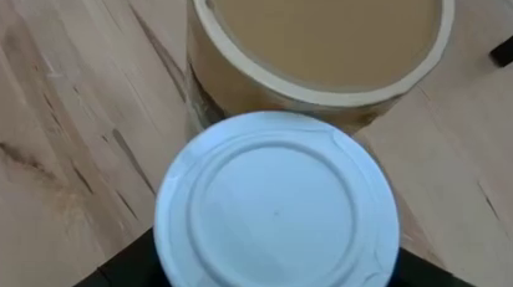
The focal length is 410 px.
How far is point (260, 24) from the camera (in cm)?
8.4
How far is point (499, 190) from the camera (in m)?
0.20
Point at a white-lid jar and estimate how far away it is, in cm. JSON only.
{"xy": [277, 224], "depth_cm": 7.1}
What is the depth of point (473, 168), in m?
0.20
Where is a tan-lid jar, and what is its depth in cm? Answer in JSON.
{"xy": [318, 19], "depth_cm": 8.7}
